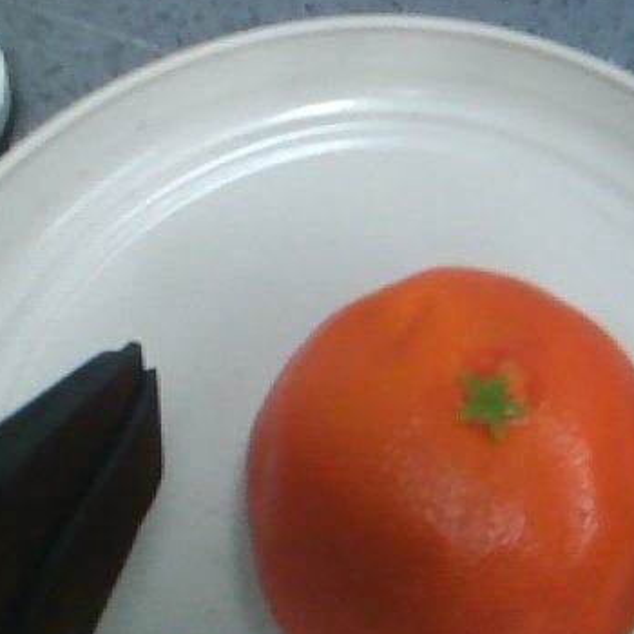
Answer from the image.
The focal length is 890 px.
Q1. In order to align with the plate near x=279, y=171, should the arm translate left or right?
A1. Left.

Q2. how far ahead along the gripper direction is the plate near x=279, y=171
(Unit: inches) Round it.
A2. 4 in.

